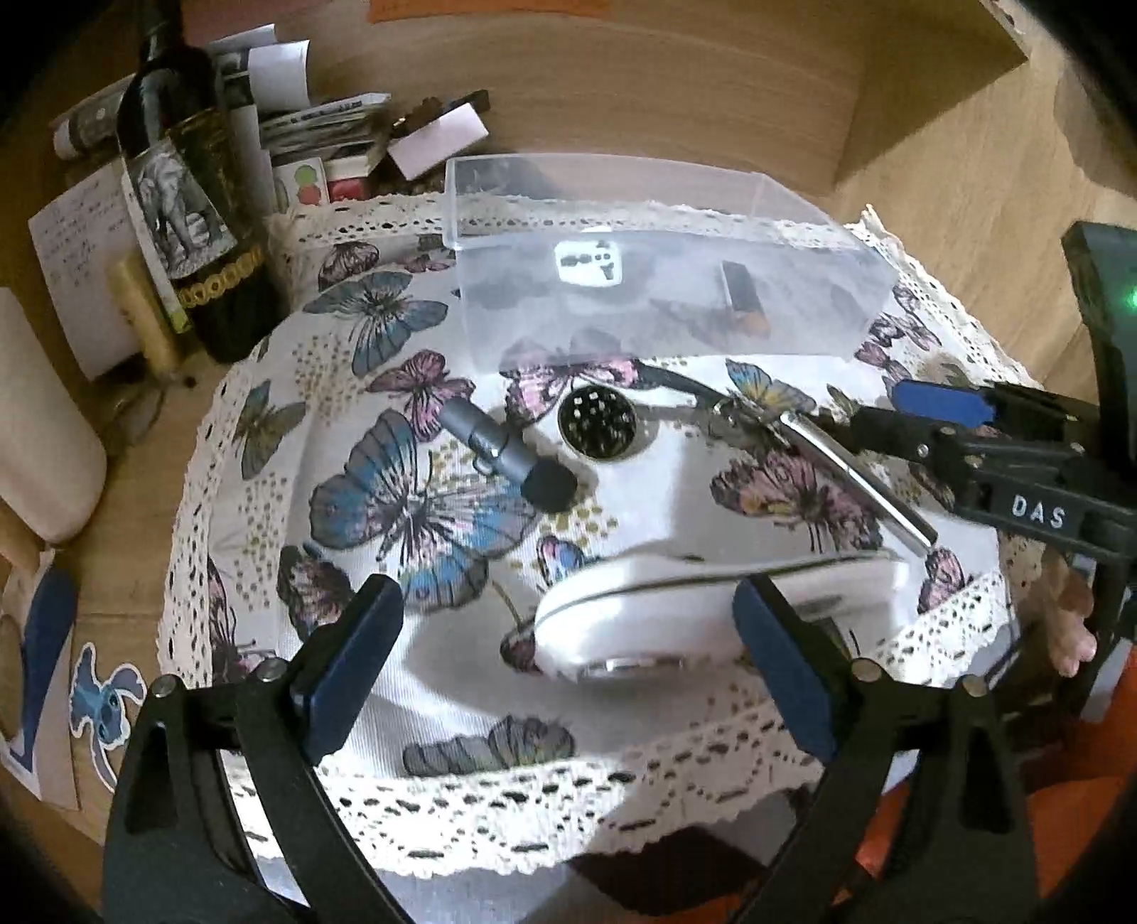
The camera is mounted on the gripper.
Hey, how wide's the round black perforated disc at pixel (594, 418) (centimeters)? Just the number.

3.5

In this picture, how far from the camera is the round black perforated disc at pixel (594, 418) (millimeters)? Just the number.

187

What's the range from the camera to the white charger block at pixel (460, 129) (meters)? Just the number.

0.250

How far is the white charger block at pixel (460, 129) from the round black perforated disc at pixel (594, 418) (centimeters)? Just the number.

25.4

